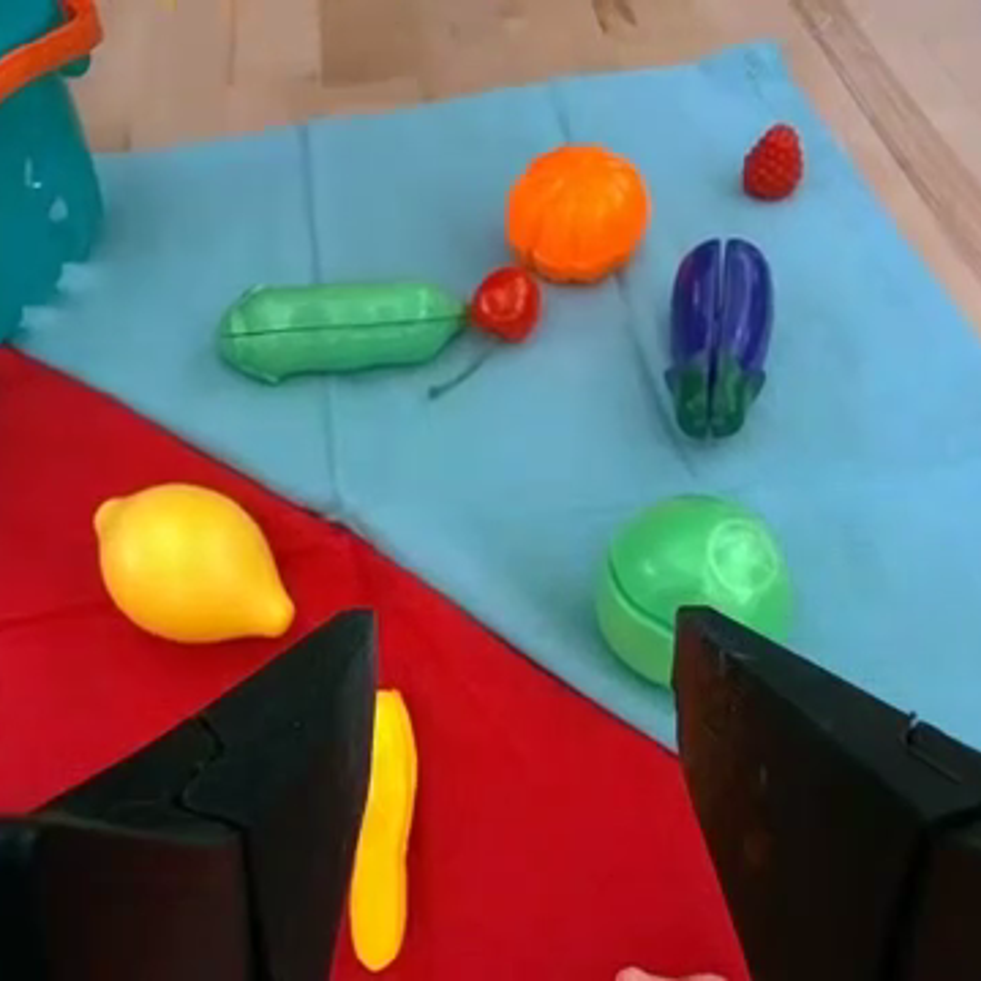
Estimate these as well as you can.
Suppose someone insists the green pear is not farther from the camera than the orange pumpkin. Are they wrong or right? right
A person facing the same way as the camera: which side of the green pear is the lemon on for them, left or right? left
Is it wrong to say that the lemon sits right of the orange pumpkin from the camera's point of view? yes
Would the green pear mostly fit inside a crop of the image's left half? no
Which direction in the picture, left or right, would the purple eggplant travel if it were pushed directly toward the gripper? left
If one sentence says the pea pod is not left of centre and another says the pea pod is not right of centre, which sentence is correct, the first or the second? the second
